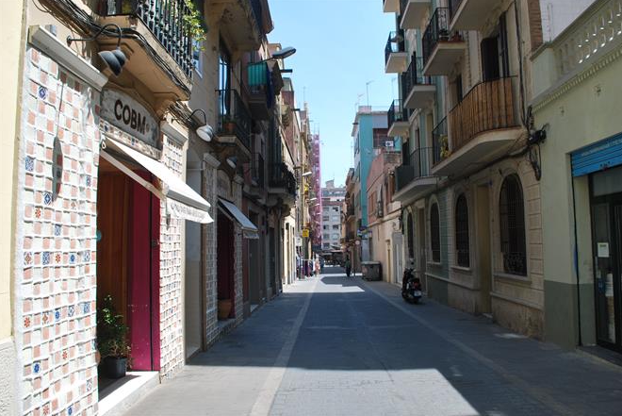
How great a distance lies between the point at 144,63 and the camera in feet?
19.6

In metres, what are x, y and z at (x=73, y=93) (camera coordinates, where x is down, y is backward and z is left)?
(-1.07, -4.87, 2.21)

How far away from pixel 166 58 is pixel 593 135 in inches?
249

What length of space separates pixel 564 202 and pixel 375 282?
2442 centimetres

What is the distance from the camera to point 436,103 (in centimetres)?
1890

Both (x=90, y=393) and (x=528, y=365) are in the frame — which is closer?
(x=90, y=393)

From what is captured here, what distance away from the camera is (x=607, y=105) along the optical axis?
755cm

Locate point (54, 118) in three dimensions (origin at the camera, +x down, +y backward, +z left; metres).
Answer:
(-0.77, -4.49, 2.21)

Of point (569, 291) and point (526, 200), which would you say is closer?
point (569, 291)

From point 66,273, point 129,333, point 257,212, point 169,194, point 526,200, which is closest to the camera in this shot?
point 66,273

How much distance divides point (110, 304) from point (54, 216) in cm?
267

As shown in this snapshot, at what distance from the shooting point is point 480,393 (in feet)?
21.3

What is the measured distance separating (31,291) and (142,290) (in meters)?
3.10

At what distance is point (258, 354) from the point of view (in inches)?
369

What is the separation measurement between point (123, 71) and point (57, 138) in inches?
72.2

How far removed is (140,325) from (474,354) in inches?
217

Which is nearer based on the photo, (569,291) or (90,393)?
(90,393)

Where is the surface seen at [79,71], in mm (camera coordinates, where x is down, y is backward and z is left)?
(-1285, -4903, 2175)

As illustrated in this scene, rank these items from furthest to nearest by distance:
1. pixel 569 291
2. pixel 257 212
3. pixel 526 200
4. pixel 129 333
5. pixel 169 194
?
pixel 257 212
pixel 526 200
pixel 569 291
pixel 129 333
pixel 169 194

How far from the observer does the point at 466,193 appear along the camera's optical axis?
14.9 m

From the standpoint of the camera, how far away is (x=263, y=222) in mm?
19689

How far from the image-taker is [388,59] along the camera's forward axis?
26074mm

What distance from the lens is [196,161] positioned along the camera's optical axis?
9.61m
